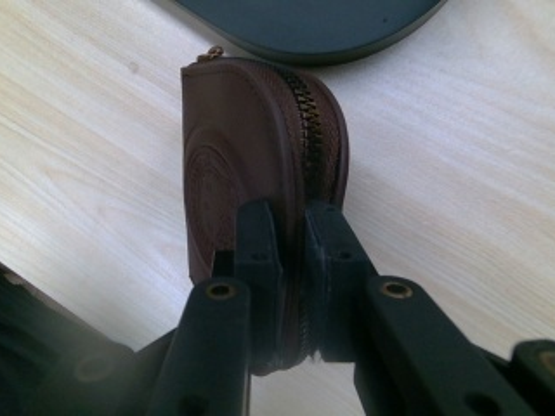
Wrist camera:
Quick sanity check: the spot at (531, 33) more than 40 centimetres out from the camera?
No
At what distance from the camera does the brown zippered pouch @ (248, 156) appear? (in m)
0.128 metres
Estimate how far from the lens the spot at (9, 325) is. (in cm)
27.1 centimetres
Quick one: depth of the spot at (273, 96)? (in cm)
11.4 centimetres
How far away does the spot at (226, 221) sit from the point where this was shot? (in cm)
15.4 centimetres
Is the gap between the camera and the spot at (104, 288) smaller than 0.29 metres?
Yes
